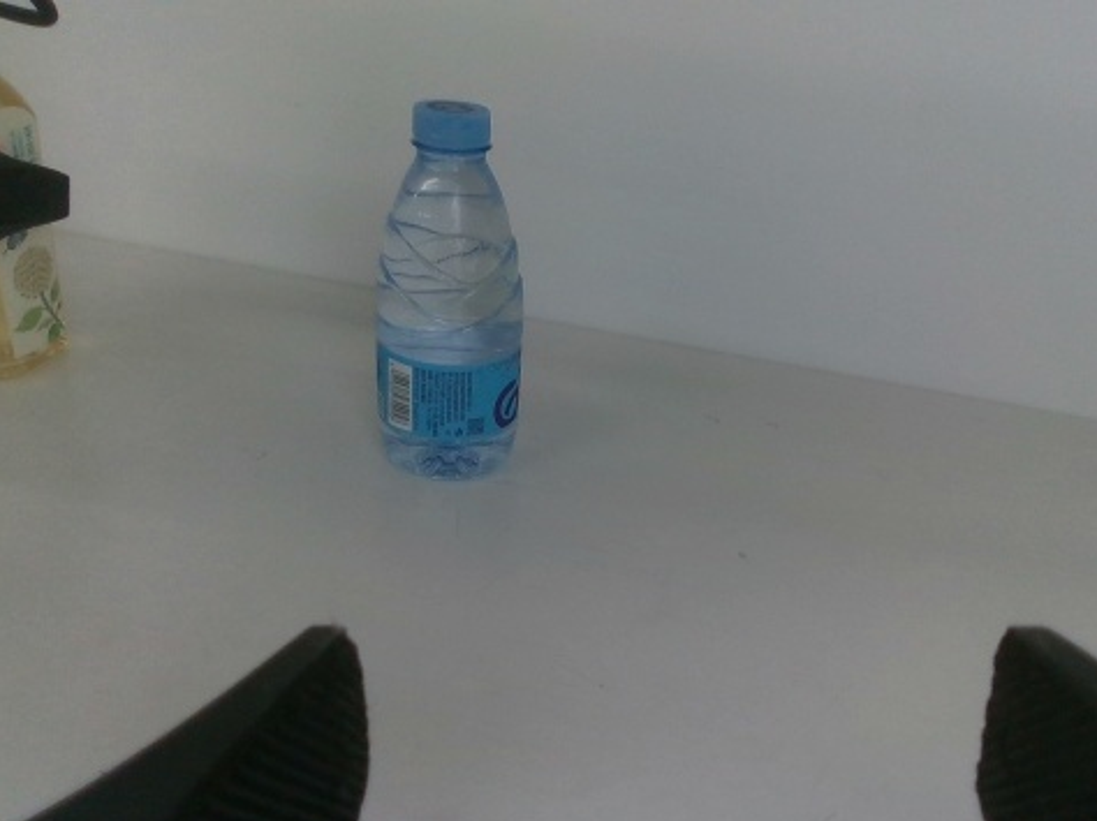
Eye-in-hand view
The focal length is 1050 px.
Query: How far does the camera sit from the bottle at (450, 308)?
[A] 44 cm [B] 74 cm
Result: [A]
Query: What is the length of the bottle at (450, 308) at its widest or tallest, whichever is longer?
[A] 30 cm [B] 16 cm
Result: [B]
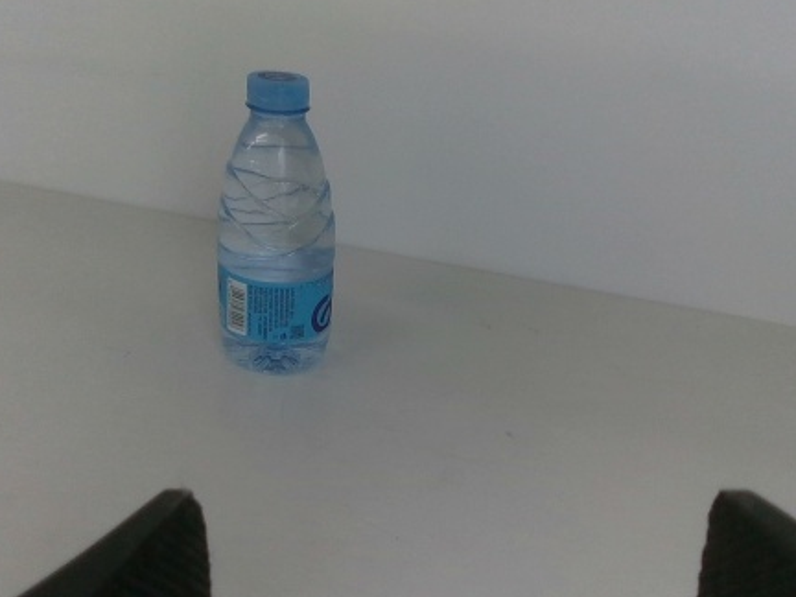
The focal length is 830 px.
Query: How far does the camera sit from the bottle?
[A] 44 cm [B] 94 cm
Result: [A]
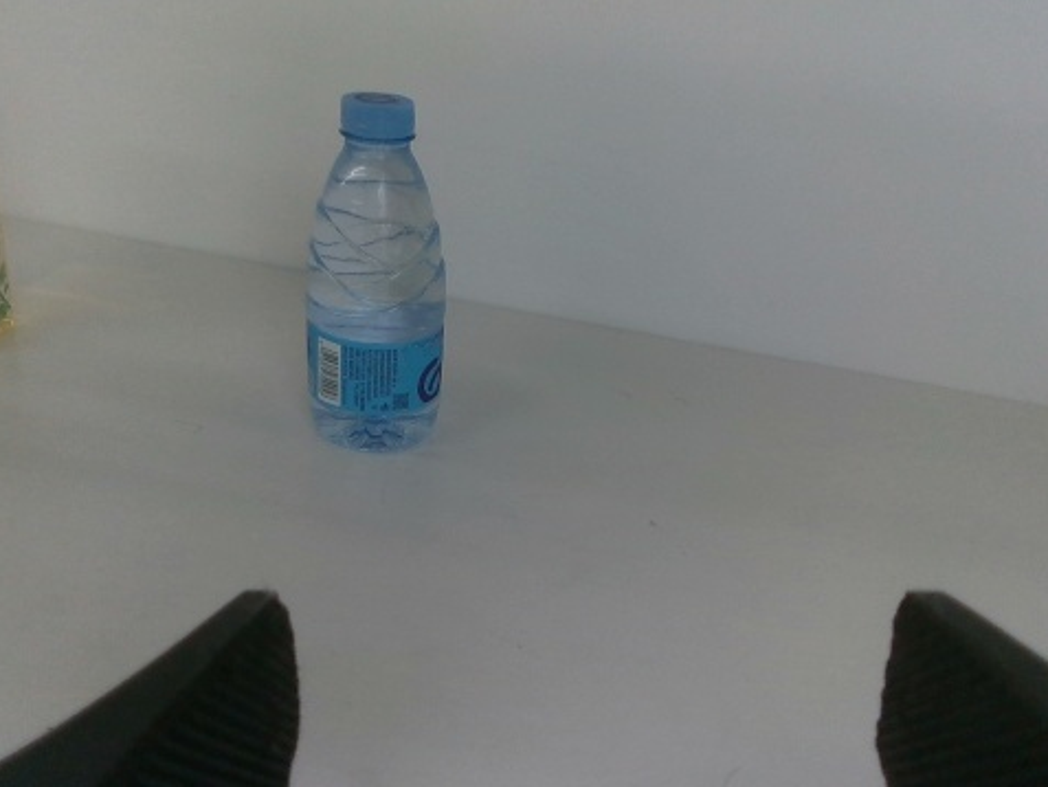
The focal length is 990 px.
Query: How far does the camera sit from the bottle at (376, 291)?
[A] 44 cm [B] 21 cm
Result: [A]
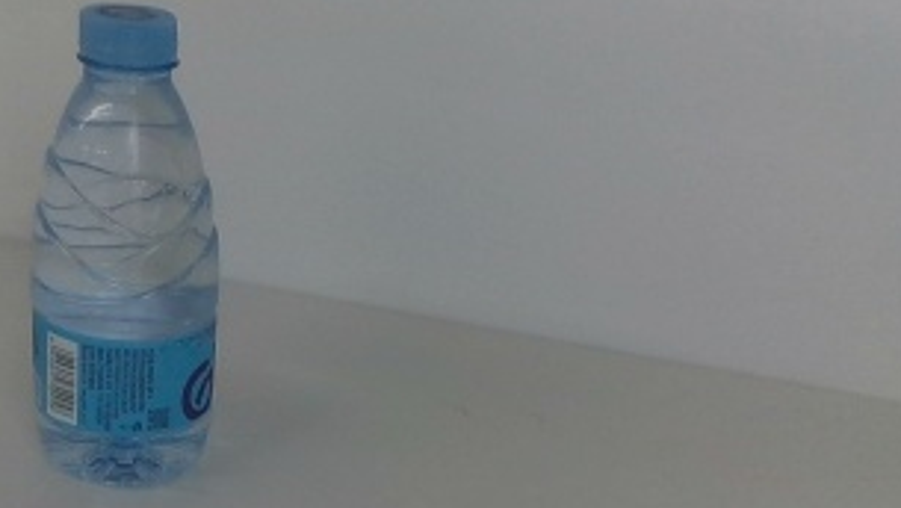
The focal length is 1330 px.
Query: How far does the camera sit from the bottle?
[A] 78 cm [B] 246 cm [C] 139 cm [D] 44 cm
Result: [D]
